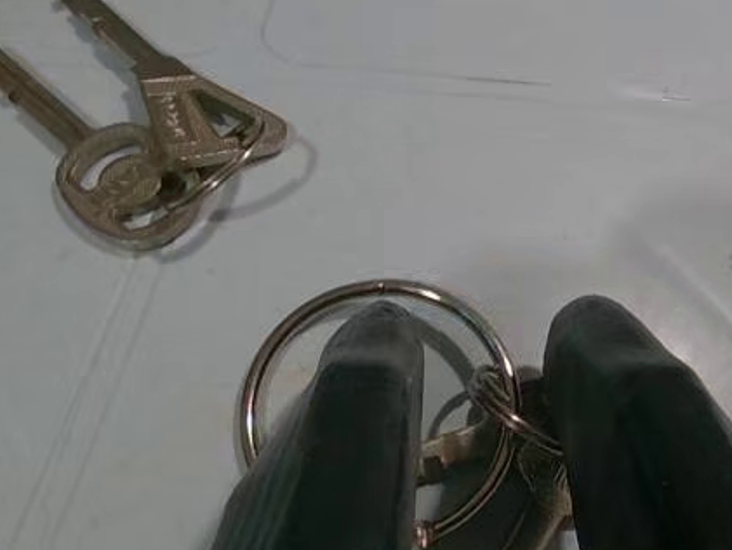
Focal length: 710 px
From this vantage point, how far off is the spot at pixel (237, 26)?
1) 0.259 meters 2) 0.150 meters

2

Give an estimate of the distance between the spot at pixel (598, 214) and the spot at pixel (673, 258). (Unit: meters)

0.016 meters

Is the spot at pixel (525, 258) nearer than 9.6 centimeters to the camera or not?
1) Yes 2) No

2

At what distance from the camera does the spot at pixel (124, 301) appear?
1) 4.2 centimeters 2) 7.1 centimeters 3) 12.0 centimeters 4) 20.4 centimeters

3

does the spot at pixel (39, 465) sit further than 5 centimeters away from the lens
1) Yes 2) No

1

